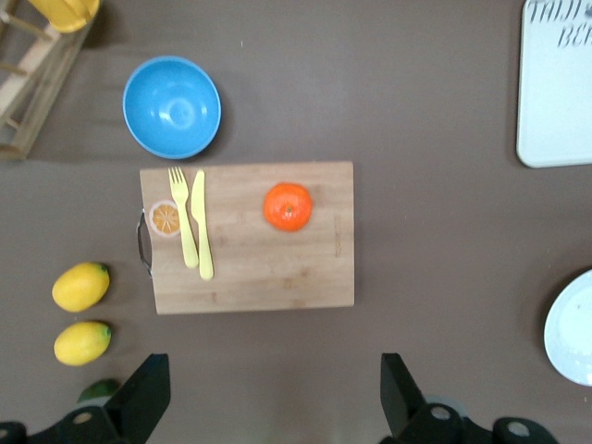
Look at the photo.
Prompt: How much should the hand move up or down, in its own frame, to line up with the orange in centimeters?
Response: 6.0 cm up relative to the gripper axis.

Prompt: How far forward, along the gripper's axis, is the orange from the tips of the jaws in centimeters?
Response: Approx. 34.6 cm.

